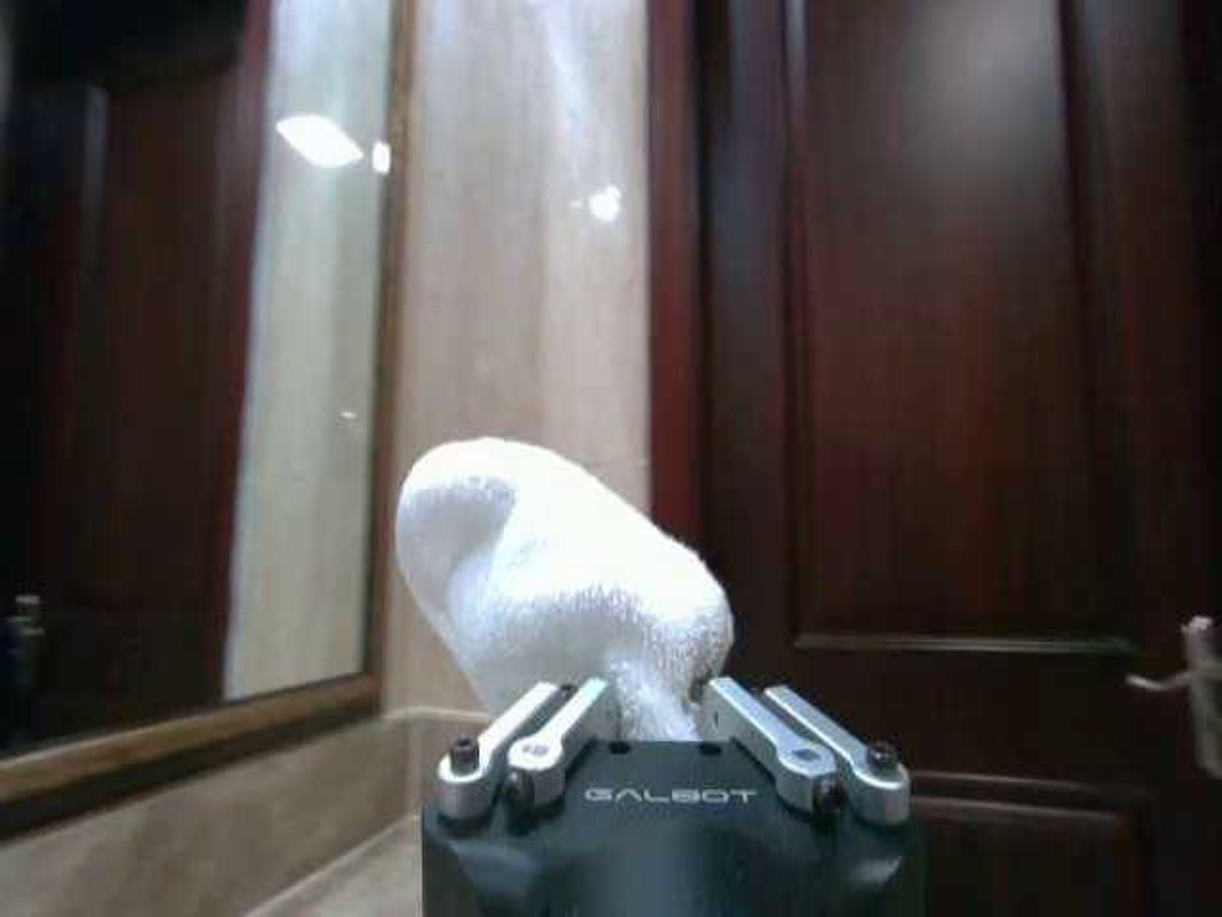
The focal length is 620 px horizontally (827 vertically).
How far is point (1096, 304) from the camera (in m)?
0.85
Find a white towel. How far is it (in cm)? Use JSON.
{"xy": [541, 577], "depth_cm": 19.5}
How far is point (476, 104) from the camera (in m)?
1.05
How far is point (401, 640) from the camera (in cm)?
94.1
